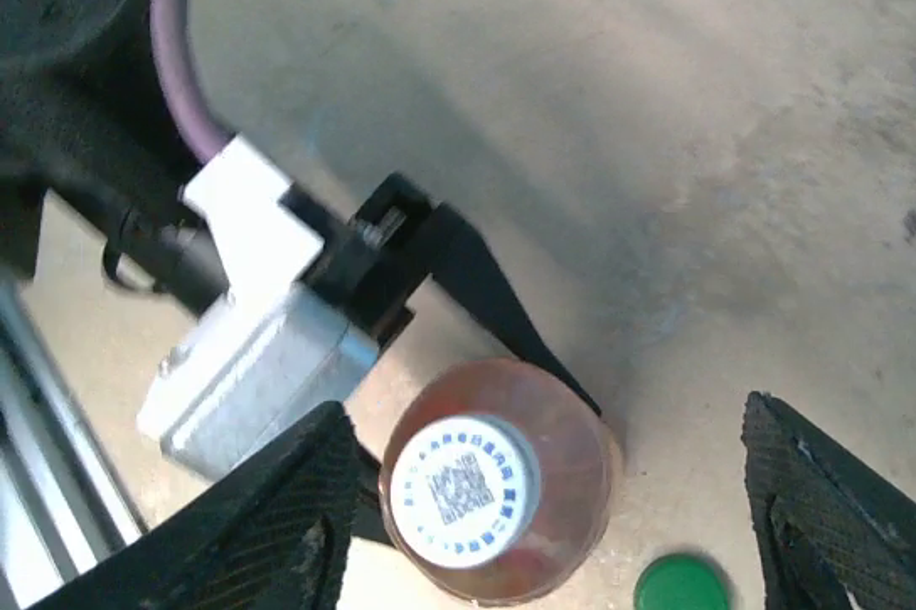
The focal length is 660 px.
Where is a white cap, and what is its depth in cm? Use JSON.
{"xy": [458, 486], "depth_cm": 13.7}
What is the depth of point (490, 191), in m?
0.360
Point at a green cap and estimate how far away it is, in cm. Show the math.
Position in the image: (682, 587)
Edge pixels: (637, 584), (728, 584)
Size in the image = 728 − 637 = 91 px
True size ≈ 3.9 cm
Depth = focal length × true size ÷ size in the image = 660 × 3.9 ÷ 91 = 28.3 cm
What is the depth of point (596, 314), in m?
0.332
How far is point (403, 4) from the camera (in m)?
0.408
